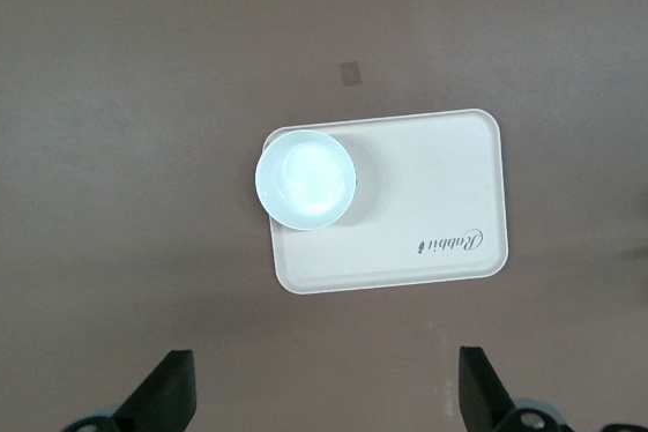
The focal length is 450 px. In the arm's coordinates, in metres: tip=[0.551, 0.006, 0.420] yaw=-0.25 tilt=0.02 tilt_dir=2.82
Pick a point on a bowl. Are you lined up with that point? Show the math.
Bowl: at (305, 173)
Where the gripper would land: (356, 206)
Gap right in the picture ≈ -0.063 m
Gap up in the picture ≈ 0.046 m
Picture right, in the arm's axes = (cos(yaw), sin(yaw)) = (cos(-0.25), sin(-0.25)) = (0.969, -0.247)
Picture up, in the arm's axes = (-sin(yaw), cos(yaw)) = (0.247, 0.969)
Move = gap right * picture right + gap up * picture up = -0.063 * (0.969, -0.247) + 0.046 * (0.247, 0.969) = (-0.050, 0.060) m
Target = tip + move = (0.551, 0.006) + (-0.050, 0.060) = (0.501, 0.066) m
Distance to move = sqrt((-0.050)^2 + 0.060^2) = 0.078 m
Lined up (within 0.02 m)? 0.078 >= 0.02, so no
